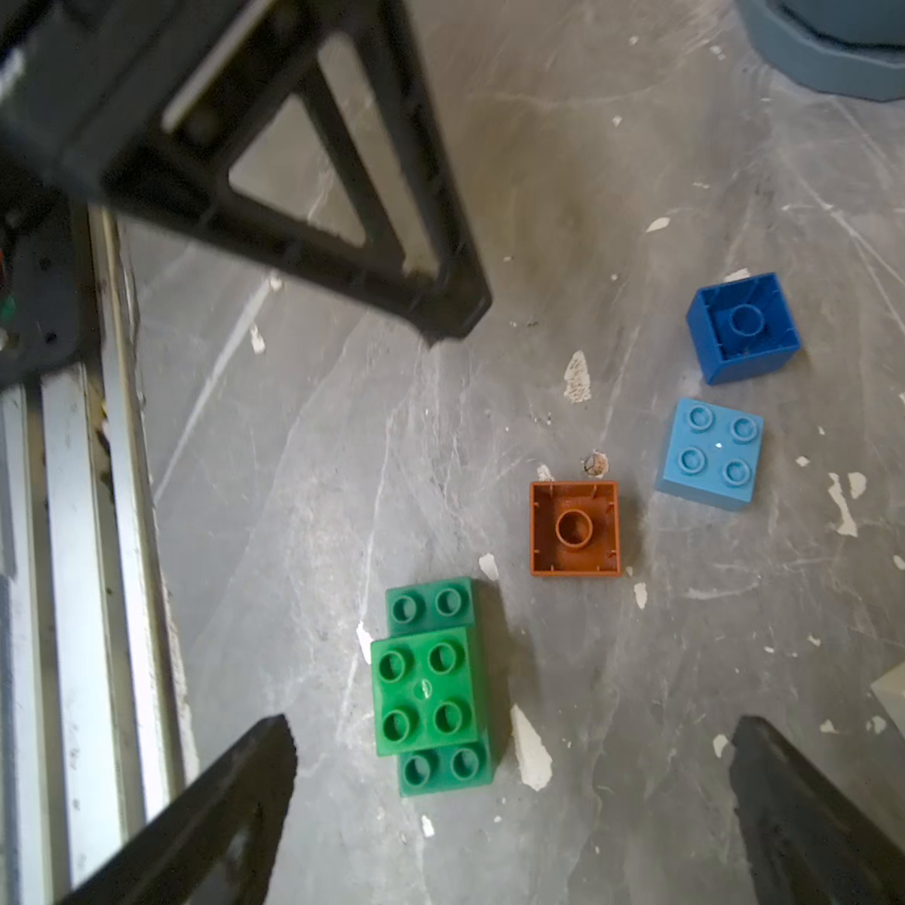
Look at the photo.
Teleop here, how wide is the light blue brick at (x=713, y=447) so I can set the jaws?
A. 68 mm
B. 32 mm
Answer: B
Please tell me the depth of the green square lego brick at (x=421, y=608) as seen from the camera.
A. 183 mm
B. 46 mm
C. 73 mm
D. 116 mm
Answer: A
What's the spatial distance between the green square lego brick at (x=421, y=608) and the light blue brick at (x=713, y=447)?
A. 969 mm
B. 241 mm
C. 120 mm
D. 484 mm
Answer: C
